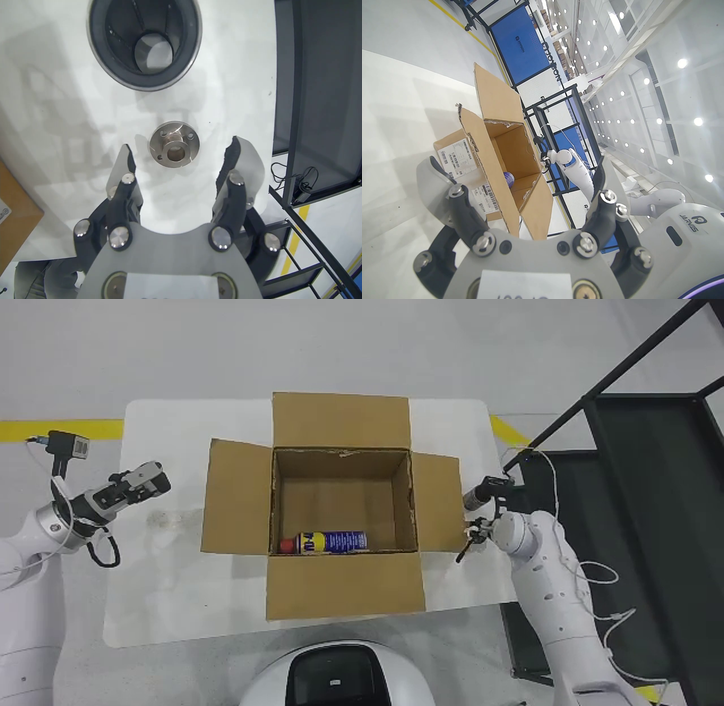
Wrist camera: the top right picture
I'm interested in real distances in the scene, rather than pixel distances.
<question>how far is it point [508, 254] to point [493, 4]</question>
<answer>401 centimeters</answer>
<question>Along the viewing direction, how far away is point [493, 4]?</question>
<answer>254 centimeters</answer>
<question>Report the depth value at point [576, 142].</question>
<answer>320 centimeters</answer>
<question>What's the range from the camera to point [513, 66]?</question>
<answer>315 centimeters</answer>
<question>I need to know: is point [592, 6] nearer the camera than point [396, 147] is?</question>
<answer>no</answer>
